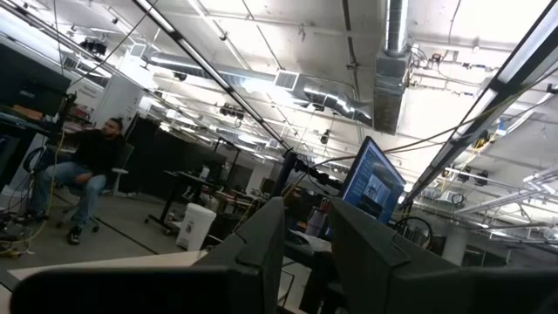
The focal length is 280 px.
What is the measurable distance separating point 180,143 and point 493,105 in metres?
4.512

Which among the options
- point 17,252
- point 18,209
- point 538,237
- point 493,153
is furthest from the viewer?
point 538,237

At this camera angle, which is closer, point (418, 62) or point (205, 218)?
point (418, 62)

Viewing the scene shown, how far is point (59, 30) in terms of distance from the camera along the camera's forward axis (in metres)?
4.202

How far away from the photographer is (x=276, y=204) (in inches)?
3.83

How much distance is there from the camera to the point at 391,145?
419.1 centimetres

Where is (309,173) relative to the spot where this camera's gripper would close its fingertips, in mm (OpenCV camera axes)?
(128, 48, 1312)

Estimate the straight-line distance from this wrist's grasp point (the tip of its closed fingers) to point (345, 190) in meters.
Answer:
0.908

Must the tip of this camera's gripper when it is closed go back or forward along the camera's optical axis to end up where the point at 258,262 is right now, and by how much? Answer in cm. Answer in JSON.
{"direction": "back", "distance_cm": 5.0}

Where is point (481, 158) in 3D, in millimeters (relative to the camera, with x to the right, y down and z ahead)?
(2733, -20, 3817)

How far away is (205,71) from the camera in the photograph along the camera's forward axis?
384.1 centimetres

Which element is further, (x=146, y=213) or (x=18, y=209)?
(x=146, y=213)

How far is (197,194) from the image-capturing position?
14.570 ft

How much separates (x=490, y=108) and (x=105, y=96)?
480.9 cm

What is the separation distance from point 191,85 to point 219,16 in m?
1.969

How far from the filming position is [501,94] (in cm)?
172.7

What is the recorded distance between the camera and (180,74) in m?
4.598

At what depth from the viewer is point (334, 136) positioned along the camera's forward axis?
4.899 metres

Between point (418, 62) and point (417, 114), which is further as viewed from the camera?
point (417, 114)

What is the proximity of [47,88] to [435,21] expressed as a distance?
12.123ft

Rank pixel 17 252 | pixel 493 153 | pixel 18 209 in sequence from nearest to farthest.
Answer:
pixel 17 252 → pixel 18 209 → pixel 493 153

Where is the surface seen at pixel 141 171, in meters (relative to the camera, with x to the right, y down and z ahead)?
(-2.377, 0.198, 4.777)

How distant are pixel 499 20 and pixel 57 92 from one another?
4.043 metres

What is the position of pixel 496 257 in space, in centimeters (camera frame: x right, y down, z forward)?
(337.6, 153.8, 438.2)

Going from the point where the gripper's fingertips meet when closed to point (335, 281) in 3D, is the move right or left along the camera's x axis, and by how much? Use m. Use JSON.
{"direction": "right", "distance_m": 0.195}

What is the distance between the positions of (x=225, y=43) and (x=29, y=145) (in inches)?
96.29

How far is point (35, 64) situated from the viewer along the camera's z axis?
2.723 m
